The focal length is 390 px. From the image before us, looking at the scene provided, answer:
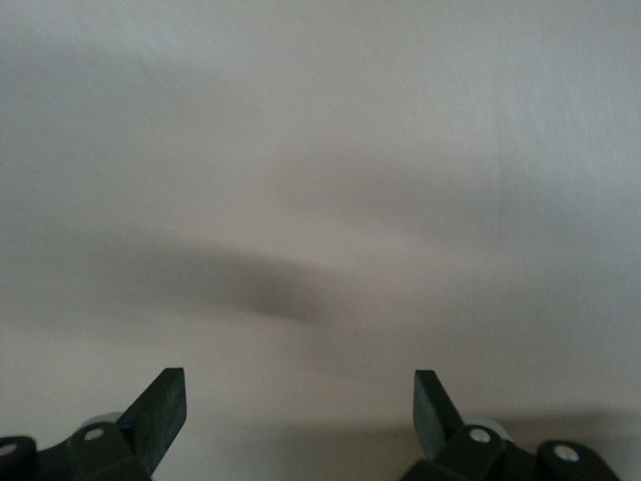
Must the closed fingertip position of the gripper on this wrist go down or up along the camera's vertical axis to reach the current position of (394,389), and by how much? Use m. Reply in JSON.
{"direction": "down", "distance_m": 0.022}

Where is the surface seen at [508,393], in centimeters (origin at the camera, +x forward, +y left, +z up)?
(22.9, -11.0, -8.8)

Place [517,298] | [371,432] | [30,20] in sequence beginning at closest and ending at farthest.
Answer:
[30,20], [517,298], [371,432]

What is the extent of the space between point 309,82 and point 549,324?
0.588 feet

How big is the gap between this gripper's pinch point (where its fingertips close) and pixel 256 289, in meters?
0.059

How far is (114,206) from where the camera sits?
18.5 centimetres

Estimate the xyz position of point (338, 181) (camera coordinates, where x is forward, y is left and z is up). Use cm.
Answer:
(18.3, -0.7, 3.0)

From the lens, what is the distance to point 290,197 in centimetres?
18.5

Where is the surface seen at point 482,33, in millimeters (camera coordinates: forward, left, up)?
(162, -67, 89)

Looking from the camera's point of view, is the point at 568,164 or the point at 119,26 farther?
the point at 568,164

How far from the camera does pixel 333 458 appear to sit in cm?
24.4

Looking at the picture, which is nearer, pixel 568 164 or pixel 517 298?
pixel 568 164

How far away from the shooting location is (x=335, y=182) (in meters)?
0.183

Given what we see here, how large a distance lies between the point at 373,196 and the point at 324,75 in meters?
0.058

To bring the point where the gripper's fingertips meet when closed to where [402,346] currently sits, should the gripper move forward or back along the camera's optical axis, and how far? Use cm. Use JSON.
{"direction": "forward", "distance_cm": 5.1}

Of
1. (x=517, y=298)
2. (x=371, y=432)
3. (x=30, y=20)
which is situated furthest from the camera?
(x=371, y=432)

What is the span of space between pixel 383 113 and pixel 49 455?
168mm

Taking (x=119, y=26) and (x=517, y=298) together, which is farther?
(x=517, y=298)

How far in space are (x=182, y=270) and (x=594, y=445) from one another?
0.273 metres

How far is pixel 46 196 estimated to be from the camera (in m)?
0.183

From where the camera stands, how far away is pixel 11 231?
18.9 cm

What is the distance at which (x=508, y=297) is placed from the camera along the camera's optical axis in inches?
8.12

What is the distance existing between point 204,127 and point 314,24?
0.212ft

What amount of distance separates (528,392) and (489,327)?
0.180 ft

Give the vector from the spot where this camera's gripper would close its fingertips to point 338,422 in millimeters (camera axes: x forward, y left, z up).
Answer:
(70, -19, -45)

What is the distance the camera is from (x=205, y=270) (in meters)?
0.197

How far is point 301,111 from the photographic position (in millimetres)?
172
